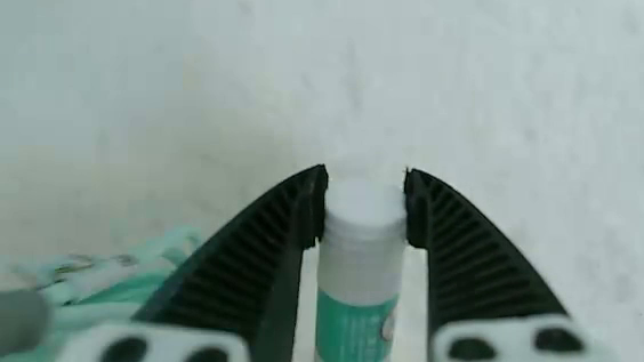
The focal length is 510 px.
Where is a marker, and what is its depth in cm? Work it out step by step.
Position in the image: (362, 292)
Endpoints: (318, 279), (401, 285)
Size in pixels = √((401 - 318)² + (285 - 279)²) = 83 px
Real size ≈ 2.2 cm
Depth = focal length · real size / size in pixels = 510 · 2.2 / 83 = 13.5 cm
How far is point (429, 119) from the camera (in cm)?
25.6
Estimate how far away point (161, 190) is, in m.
0.284
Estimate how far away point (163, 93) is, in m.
0.293
